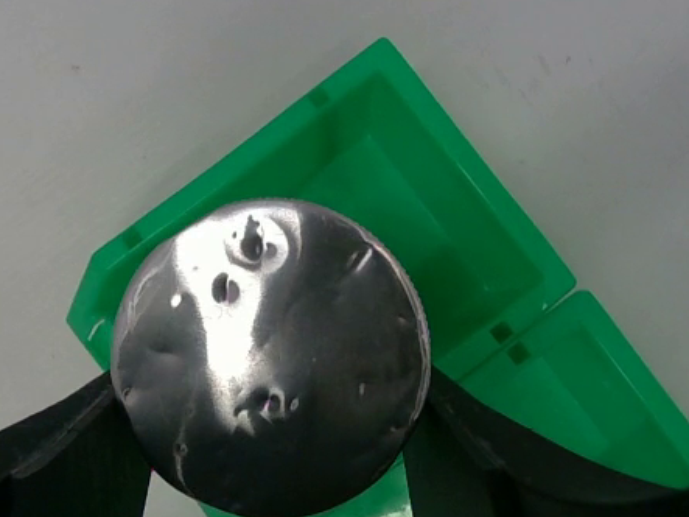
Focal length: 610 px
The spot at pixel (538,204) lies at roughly 12 inches from the camera.
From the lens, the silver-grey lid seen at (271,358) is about 4 inches away.
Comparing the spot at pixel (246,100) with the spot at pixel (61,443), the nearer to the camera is the spot at pixel (61,443).
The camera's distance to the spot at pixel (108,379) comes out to 5 inches.
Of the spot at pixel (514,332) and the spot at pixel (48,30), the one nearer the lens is the spot at pixel (514,332).
